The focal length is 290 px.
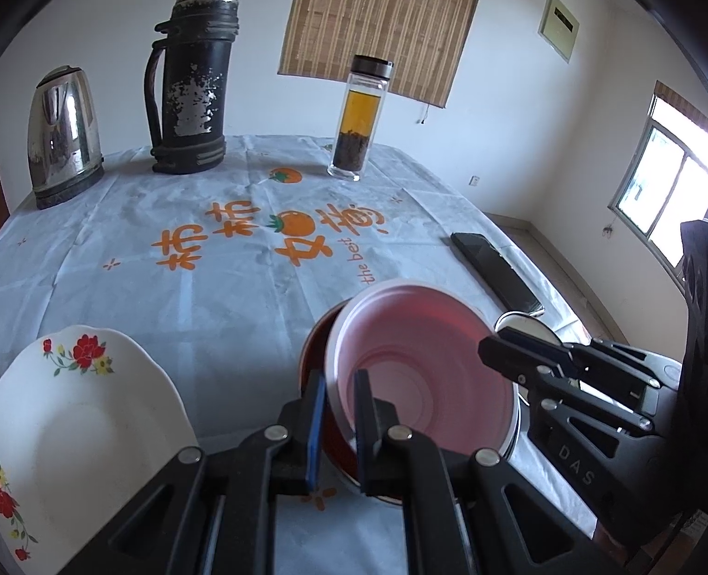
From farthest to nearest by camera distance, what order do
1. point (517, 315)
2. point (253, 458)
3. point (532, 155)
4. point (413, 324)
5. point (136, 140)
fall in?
1. point (532, 155)
2. point (136, 140)
3. point (517, 315)
4. point (413, 324)
5. point (253, 458)

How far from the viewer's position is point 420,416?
0.166 metres

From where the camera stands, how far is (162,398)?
11.1 centimetres

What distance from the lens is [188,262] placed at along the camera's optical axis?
0.774 feet

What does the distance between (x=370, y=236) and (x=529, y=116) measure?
2.699 meters

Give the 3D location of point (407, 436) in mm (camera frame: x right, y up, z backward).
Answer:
(16, -44, -75)

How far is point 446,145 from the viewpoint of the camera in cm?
194.4

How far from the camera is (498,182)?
235.4cm

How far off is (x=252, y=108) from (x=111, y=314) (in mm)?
1668

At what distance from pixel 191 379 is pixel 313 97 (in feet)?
5.839

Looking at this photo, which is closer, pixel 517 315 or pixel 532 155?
pixel 517 315

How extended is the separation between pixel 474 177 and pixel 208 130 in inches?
94.64

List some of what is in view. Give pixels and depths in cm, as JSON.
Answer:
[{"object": "pink bowl", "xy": [424, 375], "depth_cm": 18.1}]

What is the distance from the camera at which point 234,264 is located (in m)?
0.249

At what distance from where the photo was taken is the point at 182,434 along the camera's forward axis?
0.102 meters

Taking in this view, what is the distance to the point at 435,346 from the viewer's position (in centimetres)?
17.9

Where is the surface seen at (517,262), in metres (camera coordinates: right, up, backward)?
(0.265, 0.044, -0.403)

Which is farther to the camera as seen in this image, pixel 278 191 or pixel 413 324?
pixel 278 191
